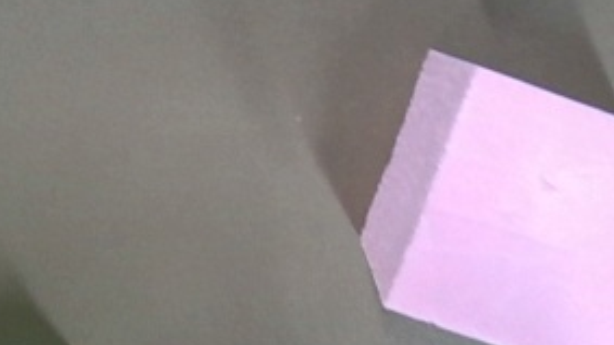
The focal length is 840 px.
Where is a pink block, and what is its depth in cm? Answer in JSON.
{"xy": [534, 224], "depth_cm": 19.2}
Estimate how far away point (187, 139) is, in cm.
25.3
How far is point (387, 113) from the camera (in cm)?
24.9
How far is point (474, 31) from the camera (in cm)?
24.3
